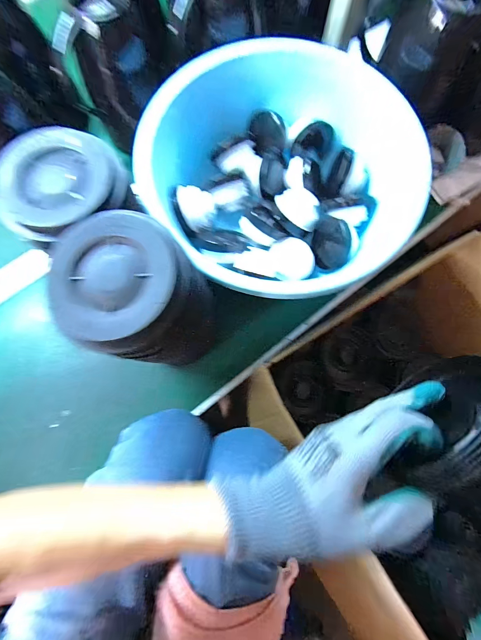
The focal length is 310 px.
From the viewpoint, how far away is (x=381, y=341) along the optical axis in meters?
0.65

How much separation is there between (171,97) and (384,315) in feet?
1.78

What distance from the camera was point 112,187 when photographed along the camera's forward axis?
0.30 metres

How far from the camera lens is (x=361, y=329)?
66.9cm

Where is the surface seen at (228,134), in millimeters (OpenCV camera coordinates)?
(-19, -299, 500)

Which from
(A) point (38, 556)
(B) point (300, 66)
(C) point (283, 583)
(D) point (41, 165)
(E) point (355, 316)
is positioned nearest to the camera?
(A) point (38, 556)

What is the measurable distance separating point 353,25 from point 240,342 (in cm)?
51.9

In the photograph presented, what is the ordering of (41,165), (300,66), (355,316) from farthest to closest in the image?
(355,316)
(300,66)
(41,165)

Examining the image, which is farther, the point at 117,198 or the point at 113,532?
the point at 117,198

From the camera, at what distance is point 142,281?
0.828 ft

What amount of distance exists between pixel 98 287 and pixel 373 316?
1.871 feet

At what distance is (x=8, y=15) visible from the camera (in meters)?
0.41

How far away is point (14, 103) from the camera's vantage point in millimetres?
416

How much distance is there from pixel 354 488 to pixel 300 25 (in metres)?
0.77

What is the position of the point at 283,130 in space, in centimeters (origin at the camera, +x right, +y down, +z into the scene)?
(6.9, -30.2, 49.7)

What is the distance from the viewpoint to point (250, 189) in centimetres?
50.8

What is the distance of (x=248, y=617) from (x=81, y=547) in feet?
0.67

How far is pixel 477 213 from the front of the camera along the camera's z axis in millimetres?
1047

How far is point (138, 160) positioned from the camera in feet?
1.35

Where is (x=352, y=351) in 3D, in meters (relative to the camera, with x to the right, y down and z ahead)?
(0.241, 0.068, 0.674)

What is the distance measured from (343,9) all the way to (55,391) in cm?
71.9

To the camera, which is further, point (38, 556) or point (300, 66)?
point (300, 66)

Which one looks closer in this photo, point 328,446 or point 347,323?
point 328,446
